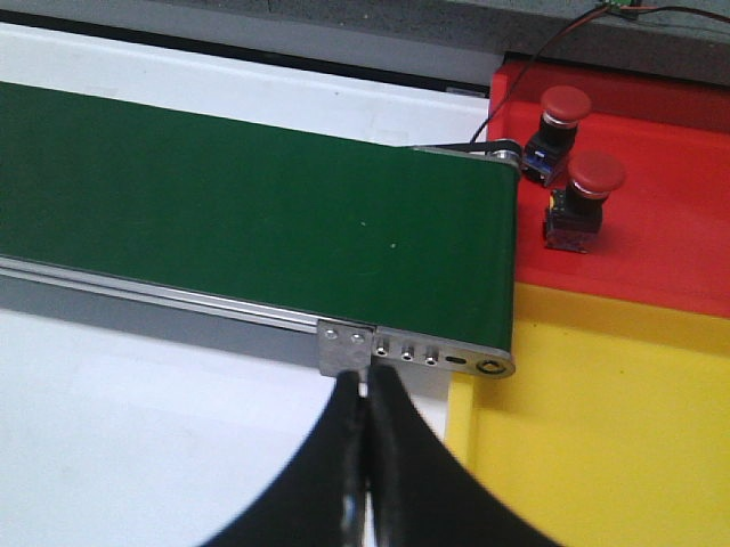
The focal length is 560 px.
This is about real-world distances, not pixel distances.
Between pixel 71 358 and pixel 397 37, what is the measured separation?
0.38 metres

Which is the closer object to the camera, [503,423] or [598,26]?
[503,423]

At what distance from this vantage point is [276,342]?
1.280ft

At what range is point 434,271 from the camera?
34.2 cm

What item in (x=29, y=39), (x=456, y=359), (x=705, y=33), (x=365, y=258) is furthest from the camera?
(x=29, y=39)

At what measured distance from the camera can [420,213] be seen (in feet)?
1.21

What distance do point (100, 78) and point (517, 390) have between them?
1.561ft

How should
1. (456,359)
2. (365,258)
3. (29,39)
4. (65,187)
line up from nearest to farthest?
(456,359), (365,258), (65,187), (29,39)

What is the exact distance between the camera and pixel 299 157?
15.55 inches

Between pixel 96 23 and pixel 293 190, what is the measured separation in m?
0.37

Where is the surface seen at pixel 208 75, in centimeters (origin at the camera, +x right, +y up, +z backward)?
(-15.1, 18.3, -55.8)

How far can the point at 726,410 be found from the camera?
0.37 meters

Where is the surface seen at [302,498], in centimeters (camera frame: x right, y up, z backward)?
(-0.7, -3.0, -7.0)

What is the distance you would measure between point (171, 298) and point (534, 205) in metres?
0.30

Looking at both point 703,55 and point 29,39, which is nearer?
point 703,55

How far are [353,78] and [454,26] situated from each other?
11.5 cm

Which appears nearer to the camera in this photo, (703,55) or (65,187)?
(65,187)

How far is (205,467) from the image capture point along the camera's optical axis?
0.34 metres

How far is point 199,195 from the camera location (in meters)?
0.37

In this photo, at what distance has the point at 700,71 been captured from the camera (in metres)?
0.48

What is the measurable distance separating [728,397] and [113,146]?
450 millimetres

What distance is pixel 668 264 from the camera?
1.437 ft

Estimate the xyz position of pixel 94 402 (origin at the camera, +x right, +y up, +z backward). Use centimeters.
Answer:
(-16.9, -9.0, -35.9)
